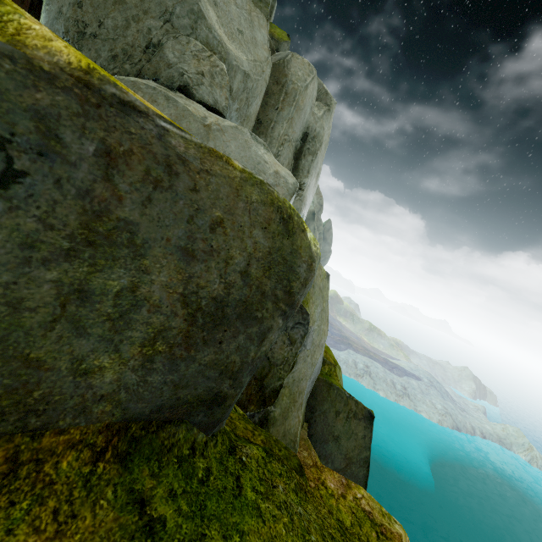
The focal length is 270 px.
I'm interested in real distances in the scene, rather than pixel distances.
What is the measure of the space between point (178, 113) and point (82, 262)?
5.30 m

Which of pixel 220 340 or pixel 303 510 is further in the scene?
pixel 303 510

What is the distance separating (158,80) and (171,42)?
87cm

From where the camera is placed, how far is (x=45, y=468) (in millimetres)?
743

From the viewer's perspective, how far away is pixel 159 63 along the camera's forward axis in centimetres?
552

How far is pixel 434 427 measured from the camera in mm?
44938

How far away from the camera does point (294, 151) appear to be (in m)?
12.5

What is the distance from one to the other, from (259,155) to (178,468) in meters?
5.70

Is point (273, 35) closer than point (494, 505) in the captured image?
Yes

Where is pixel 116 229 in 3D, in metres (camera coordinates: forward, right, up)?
(0.88, -0.50, 0.14)

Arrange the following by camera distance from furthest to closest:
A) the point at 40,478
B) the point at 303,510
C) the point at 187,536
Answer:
the point at 303,510, the point at 187,536, the point at 40,478

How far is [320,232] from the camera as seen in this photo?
6581 centimetres

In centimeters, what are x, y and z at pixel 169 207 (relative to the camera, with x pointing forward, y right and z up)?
(97, -36, 23)

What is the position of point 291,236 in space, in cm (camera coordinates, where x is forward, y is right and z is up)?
(133, 10, 17)

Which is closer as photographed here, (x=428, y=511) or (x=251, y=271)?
(x=251, y=271)

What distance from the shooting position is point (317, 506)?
138 centimetres

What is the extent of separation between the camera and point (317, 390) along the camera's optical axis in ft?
37.9

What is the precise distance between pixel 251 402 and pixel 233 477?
793 cm

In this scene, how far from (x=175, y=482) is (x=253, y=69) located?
928 centimetres

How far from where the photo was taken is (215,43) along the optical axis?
6117 millimetres

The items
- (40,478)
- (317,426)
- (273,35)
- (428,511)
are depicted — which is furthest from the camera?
(428,511)

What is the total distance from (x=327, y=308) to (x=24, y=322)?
11.7 metres

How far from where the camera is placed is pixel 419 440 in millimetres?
40469
